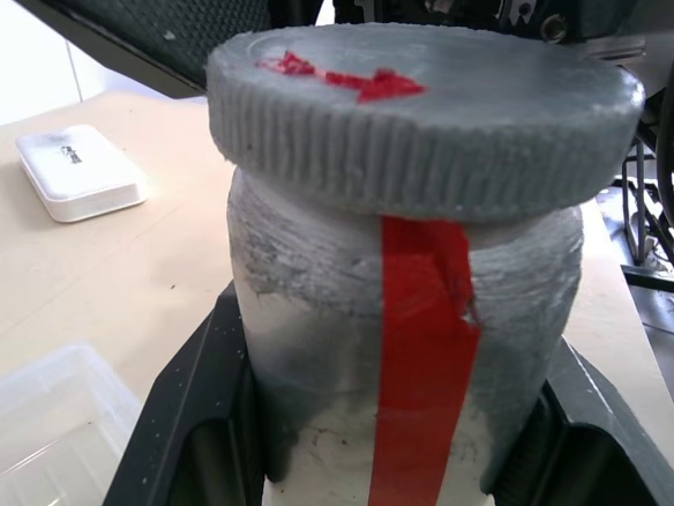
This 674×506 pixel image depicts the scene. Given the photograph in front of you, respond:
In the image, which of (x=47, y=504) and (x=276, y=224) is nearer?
(x=276, y=224)

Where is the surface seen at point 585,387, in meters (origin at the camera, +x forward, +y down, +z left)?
(0.064, 0.019, -0.035)

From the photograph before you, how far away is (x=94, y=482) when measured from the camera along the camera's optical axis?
0.210 metres

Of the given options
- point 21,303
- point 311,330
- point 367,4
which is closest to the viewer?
point 311,330

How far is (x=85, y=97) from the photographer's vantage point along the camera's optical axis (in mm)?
754

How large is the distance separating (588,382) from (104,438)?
236mm

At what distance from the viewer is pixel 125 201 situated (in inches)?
16.68

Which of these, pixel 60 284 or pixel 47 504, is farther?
pixel 60 284

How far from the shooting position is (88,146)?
1.505 ft

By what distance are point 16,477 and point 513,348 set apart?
25.1cm

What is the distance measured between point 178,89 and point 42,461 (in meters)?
0.227

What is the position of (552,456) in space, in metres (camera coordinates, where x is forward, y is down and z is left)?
(0.061, 0.028, -0.029)

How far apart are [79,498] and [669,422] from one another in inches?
11.93

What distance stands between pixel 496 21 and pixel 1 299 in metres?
0.359

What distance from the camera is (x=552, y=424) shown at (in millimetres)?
60

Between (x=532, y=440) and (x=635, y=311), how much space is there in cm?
32.5

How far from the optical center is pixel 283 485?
70 mm

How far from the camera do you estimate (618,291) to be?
0.347 m

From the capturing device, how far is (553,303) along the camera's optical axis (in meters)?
0.057

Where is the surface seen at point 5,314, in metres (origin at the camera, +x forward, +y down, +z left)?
(0.306, 0.042, 0.226)

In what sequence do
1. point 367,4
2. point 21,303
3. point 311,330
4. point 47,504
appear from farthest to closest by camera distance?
point 21,303 > point 47,504 > point 367,4 > point 311,330

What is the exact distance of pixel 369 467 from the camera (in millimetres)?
61

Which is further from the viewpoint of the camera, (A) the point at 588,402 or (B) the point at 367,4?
(B) the point at 367,4
